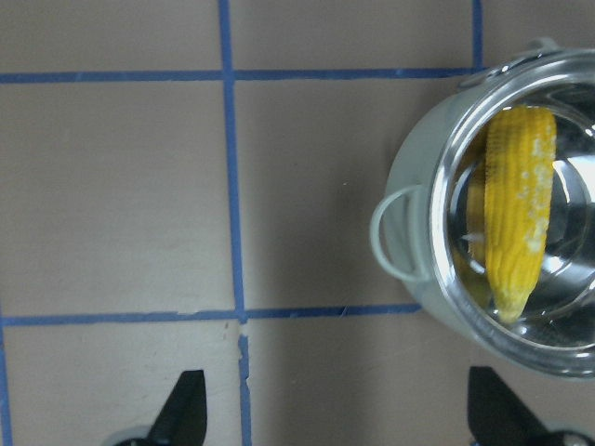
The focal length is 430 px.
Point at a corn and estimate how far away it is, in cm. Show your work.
Position in the image: (522, 132)
Edges: (510, 323), (523, 106)
Span in pixels = √((523 - 510)² + (323 - 106)²) = 217 px
Real span ≈ 18.2 cm
Depth = focal length × real span / span in pixels = 430 × 18.2 / 217 = 36.1 cm
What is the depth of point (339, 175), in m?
0.43
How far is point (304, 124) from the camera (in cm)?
42.1
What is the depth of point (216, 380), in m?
0.43
